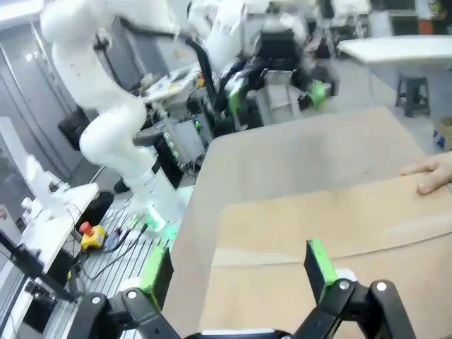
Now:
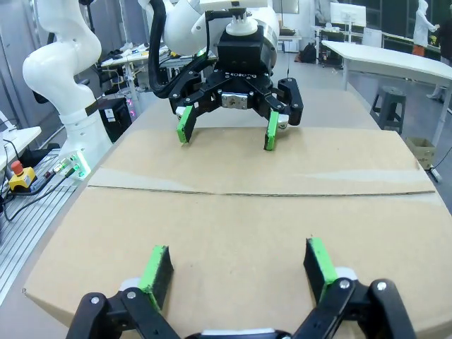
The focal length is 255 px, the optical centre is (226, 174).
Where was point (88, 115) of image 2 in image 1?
[155, 174]
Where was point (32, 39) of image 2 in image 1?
[53, 90]
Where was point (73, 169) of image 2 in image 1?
[146, 224]
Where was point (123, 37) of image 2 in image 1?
[140, 70]
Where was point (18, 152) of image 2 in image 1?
[82, 212]
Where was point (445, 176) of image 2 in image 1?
out of view
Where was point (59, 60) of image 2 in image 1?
[118, 131]
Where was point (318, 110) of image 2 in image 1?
[362, 134]
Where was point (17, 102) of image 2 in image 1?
[52, 152]
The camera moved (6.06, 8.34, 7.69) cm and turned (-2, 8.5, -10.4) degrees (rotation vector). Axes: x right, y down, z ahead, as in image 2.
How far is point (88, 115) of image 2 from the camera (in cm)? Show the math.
Same point in image 1: (155, 174)
Lens distortion: too large to triangulate
Estimated depth ≈ 58.6 cm
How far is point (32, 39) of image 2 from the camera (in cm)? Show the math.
Same point in image 1: (53, 90)
Lens distortion: too large to triangulate
Estimated depth ≈ 209.2 cm
